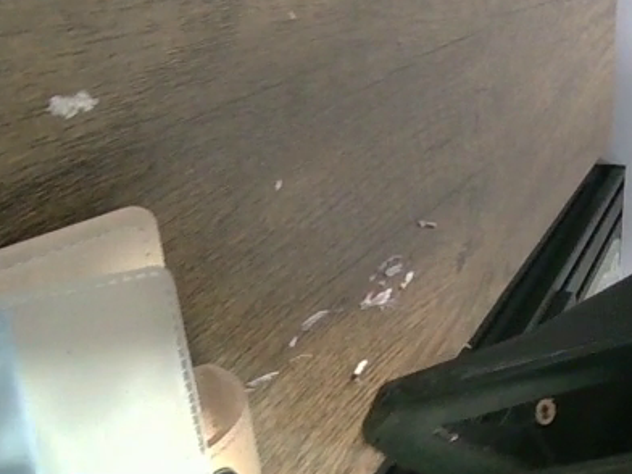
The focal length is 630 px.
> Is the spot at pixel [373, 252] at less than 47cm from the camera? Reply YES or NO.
YES.
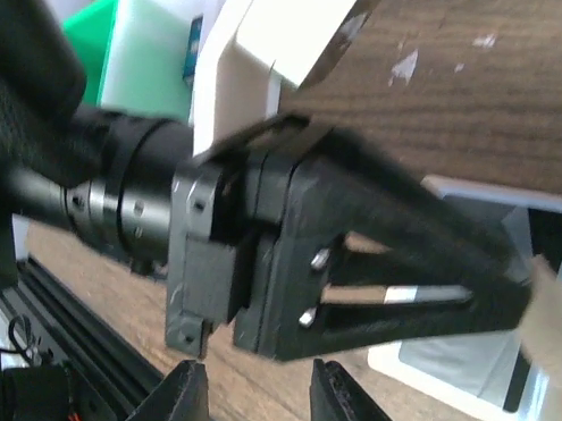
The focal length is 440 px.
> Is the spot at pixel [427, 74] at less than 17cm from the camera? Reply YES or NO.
NO.
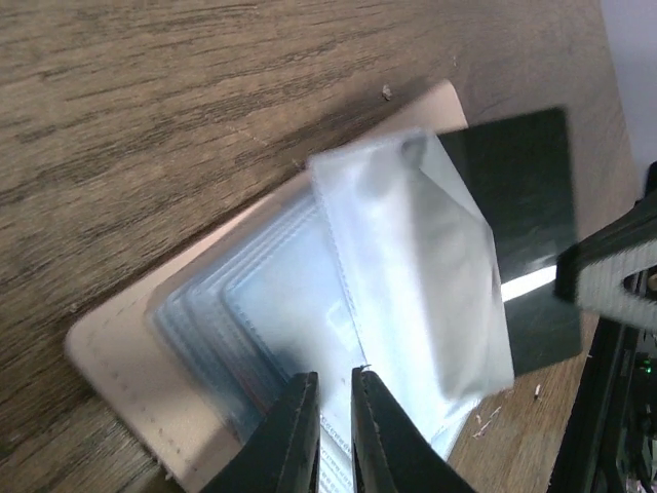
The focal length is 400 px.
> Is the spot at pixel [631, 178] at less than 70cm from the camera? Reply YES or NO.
YES.
